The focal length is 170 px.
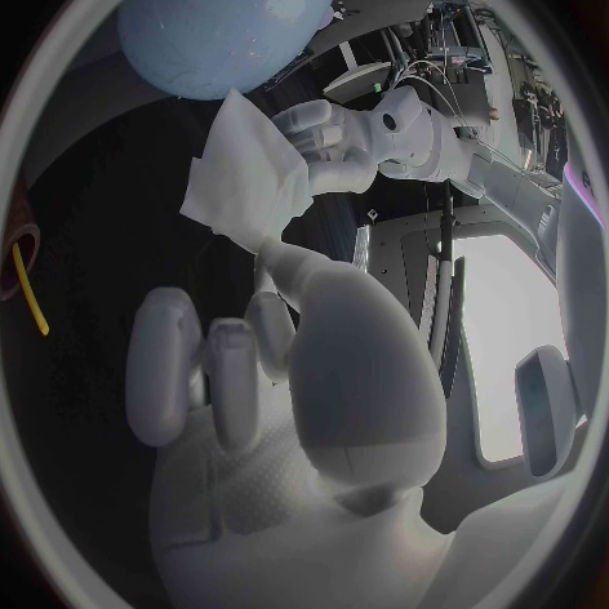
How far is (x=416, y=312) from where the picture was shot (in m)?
1.473

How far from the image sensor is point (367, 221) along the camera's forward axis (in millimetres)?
2670

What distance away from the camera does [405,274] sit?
179.0 cm

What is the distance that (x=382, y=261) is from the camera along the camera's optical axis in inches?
81.18

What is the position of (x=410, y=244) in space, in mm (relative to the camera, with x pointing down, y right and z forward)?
(-637, 1423, 2017)

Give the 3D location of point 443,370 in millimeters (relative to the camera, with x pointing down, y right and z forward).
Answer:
(149, 389, 384)

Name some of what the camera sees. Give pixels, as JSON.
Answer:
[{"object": "mask", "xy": [243, 174]}, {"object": "balloon", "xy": [221, 38]}]

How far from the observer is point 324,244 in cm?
142.8

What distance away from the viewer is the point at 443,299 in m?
0.446

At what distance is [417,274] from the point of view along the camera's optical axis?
171.7 cm

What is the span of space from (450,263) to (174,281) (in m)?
0.893

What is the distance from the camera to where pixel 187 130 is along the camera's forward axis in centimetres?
43.1
